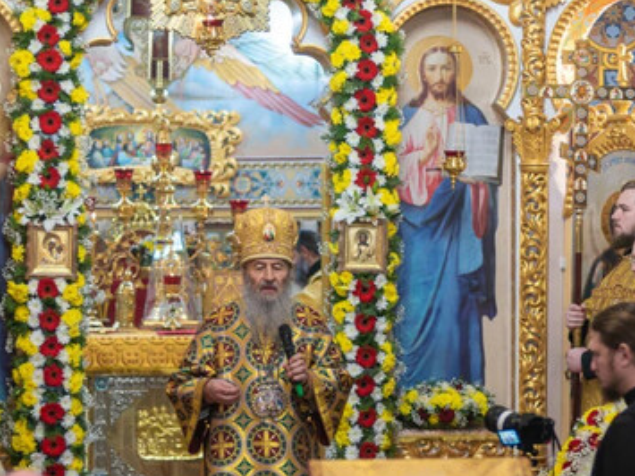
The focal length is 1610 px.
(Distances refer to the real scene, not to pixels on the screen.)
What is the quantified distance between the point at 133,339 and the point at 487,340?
267 cm

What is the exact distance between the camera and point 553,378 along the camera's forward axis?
11.6 metres

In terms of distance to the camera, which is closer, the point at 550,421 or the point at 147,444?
the point at 550,421

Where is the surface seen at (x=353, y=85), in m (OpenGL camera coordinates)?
(0.24, 1.03, -10.87)

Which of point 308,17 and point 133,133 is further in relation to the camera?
point 133,133

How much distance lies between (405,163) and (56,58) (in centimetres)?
261

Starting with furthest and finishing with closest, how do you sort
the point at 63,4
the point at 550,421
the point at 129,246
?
the point at 129,246
the point at 63,4
the point at 550,421

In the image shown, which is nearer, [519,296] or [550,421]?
[550,421]

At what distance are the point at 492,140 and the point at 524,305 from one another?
1219 mm

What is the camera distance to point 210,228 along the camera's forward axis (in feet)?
47.4

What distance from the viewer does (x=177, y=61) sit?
14.8m

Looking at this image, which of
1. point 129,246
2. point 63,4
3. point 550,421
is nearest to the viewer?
point 550,421

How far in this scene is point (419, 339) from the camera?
37.9 feet

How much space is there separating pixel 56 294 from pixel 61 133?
1.07 m

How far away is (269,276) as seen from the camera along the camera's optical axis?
807 centimetres

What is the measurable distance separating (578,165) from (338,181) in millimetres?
1647

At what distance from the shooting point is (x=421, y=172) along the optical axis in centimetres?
1162

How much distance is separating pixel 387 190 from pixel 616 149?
1.70 m

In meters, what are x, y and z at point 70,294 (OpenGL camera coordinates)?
(-1.63, -0.37, -10.64)

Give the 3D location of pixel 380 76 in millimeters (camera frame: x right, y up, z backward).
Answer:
(426, 1098, -10923)

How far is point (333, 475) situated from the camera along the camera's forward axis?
498 cm

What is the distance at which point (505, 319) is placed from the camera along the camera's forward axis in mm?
11615

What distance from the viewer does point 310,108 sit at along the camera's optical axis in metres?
14.9
